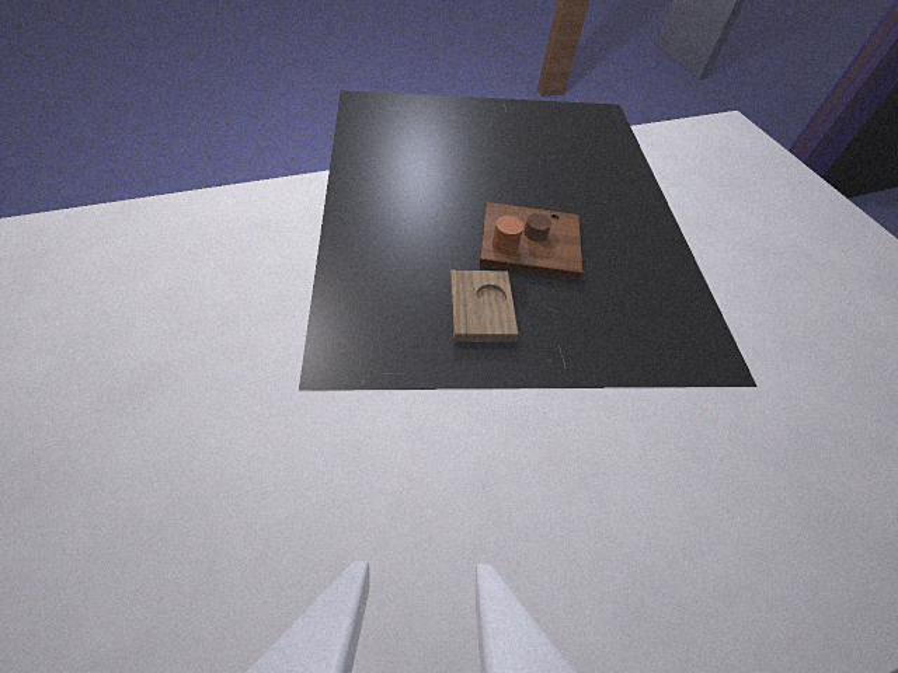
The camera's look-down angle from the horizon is 53 degrees.
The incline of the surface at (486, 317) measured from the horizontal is 0 degrees.
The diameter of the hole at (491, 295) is 3 centimetres.
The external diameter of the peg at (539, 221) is 2 centimetres.
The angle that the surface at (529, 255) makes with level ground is 0 degrees.
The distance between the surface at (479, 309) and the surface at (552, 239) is 12 centimetres.
